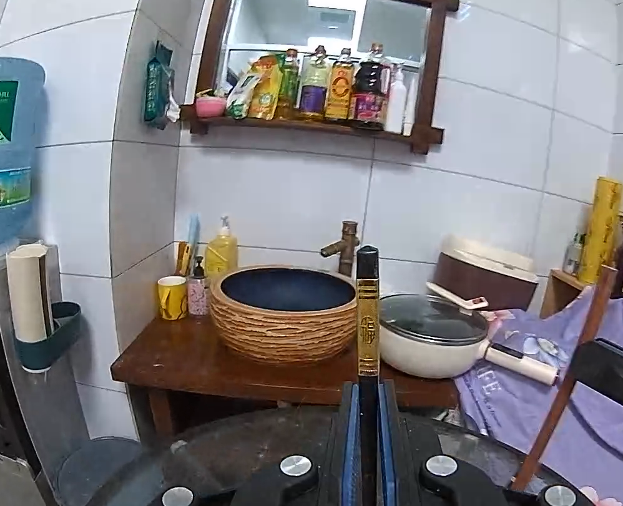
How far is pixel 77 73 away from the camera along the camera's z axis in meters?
0.69

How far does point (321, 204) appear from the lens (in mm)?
1157

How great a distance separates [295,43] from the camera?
41.56 inches

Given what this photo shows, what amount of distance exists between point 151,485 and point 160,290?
2.120 feet

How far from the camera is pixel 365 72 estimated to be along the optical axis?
972 mm

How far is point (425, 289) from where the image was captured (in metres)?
1.20

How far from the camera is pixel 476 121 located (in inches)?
42.83

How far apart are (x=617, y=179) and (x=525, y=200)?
40.0cm

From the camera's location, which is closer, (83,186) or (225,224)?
(83,186)

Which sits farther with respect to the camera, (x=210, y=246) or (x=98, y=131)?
(x=210, y=246)

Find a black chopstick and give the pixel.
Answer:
(367, 322)

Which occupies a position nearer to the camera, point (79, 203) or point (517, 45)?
point (79, 203)

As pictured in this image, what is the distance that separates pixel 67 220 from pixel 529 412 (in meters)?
1.14

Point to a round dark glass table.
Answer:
[246, 447]

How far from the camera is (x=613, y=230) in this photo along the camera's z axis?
37.13 inches

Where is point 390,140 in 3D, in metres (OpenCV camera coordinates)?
(0.230, -0.344, 1.111)

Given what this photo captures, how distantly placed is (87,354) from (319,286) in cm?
66.0

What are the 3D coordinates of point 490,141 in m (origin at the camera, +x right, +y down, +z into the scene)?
(0.561, -0.374, 1.099)

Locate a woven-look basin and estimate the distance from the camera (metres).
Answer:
(287,319), 0.766 metres

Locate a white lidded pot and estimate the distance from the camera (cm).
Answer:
[434, 335], 76.8 cm

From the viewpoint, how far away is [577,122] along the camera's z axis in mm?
1064
